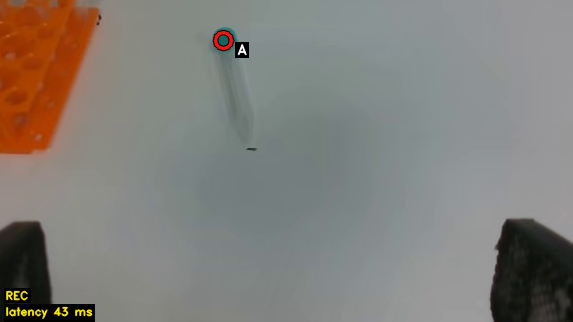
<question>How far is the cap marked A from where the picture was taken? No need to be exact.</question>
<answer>22 in, roughly.</answer>
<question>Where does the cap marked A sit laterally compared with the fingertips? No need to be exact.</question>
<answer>1 in left.</answer>
